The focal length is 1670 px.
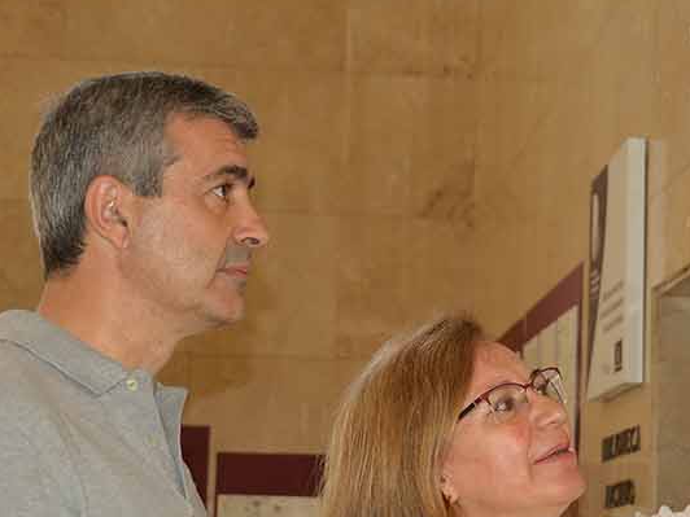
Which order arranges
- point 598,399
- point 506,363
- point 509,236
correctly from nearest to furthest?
point 506,363 → point 598,399 → point 509,236

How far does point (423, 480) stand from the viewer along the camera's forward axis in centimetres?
246

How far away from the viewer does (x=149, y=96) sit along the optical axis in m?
2.17

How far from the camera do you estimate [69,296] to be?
2.08 meters

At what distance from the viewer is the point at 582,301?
525 centimetres

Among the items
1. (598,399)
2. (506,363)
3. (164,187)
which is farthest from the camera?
(598,399)

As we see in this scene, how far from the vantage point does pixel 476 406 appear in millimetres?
2493

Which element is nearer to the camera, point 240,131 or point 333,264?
point 240,131

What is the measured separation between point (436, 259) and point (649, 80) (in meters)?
2.69

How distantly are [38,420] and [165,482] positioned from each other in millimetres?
217

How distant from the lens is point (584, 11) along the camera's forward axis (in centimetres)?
552

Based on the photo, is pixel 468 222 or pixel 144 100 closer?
pixel 144 100

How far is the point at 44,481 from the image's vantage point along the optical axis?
5.42ft

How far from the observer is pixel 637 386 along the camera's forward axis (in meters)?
4.57

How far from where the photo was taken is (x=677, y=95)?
4.30m

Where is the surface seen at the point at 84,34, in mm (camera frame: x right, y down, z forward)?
(-1101, -949, 7279)

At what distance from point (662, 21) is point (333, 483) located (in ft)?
7.66

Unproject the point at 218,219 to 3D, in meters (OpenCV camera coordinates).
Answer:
(-0.16, -0.05, 2.13)

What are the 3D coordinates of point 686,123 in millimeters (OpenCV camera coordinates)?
(858, -339, 4196)

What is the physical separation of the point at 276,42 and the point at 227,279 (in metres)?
5.27

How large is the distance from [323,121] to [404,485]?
488cm

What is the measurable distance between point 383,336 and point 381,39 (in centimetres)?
130

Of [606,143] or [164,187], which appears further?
[606,143]
